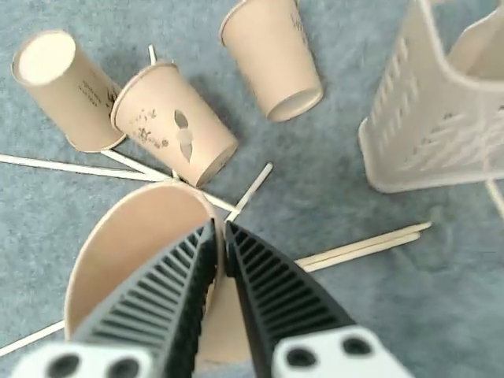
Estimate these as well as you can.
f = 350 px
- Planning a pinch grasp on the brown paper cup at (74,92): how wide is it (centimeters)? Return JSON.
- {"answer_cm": 5.7}
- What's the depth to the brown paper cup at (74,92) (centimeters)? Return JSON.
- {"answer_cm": 27.4}
